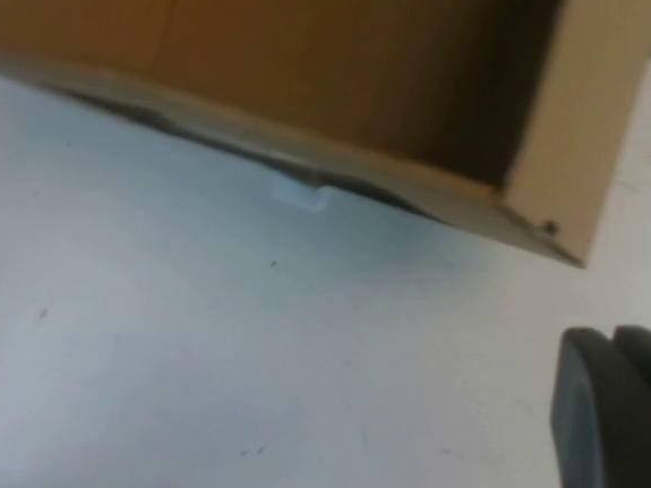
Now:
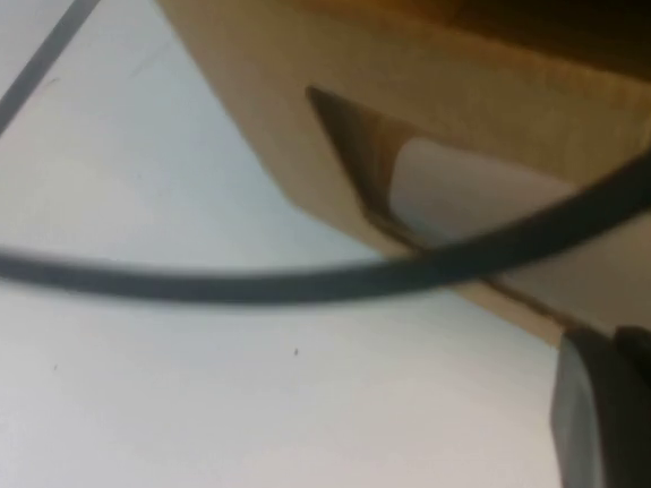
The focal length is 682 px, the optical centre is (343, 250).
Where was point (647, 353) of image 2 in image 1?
on the gripper
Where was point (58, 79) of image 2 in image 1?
out of view
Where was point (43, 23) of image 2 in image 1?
out of view
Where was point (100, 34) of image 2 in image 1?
out of view
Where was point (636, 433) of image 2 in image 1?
on the gripper
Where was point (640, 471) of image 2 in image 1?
on the gripper
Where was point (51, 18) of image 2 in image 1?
out of view
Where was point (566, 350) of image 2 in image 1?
on the gripper
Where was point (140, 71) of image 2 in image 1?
out of view
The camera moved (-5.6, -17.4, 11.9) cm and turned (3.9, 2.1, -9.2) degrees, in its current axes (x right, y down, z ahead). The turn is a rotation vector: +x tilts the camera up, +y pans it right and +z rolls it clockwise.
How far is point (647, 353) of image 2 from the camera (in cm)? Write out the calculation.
Match in image 1: it moves with the camera, so can't triangulate
Depth by eye ≈ 10.2 cm
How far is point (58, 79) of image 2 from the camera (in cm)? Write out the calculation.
Match in image 1: out of view, so can't triangulate
Depth by eye ≈ 62.9 cm
